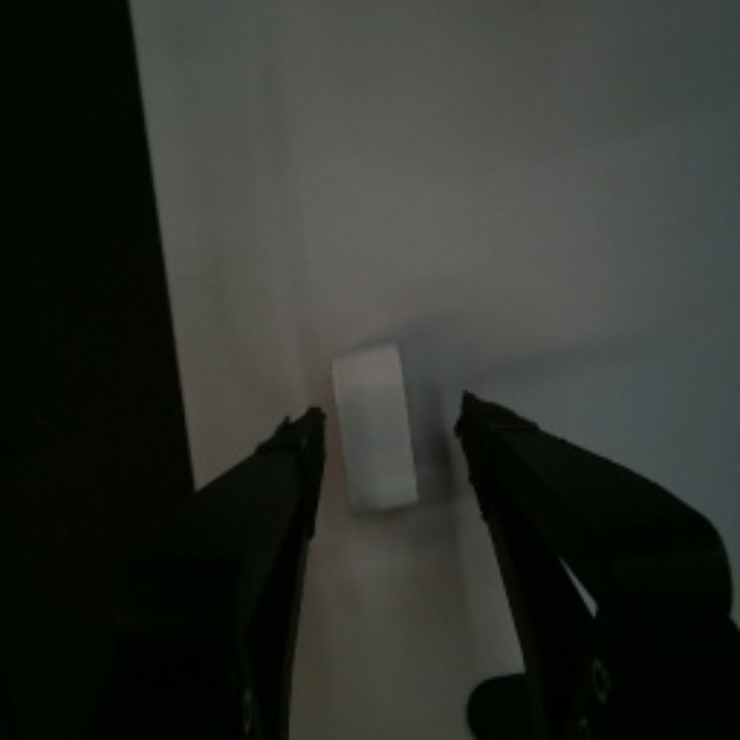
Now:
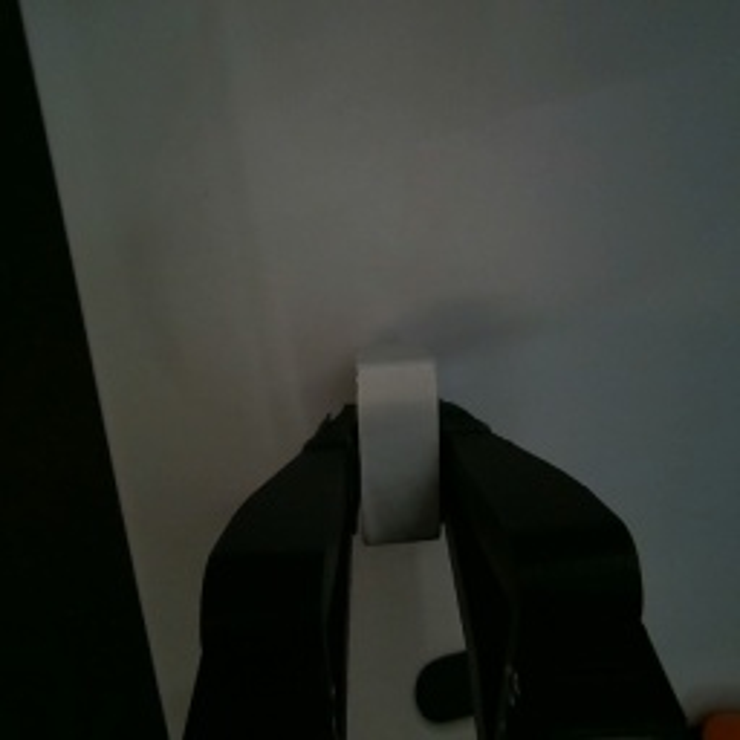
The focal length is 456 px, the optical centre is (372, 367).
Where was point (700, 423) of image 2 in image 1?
out of view
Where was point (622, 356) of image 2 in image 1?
[714, 389]
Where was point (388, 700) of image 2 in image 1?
out of view
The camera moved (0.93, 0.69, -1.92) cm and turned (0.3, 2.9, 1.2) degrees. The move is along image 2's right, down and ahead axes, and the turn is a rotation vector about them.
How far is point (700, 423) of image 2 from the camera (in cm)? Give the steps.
In image 1: out of view, so can't triangulate
Estimated depth ≈ 17.5 cm
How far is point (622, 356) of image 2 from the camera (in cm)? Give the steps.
In image 1: (714, 389)
Lens distortion: small
With the camera's turn undone = (714, 389) rotated by (-0.3, -2.9, -1.2) degrees = (680, 384)
Disparity in x = 680 − 622 = 58 px
Pixels from centre = 680 − 372 = 308 px
Depth = (focal length × move right − pixels from centre × move ahead) / disparity = (456 × 0.93 − 308 × (-1.92)) / 58 = (424.08 − (-591.36)) / 58 = 1015.44 / 58 = 17.5 cm
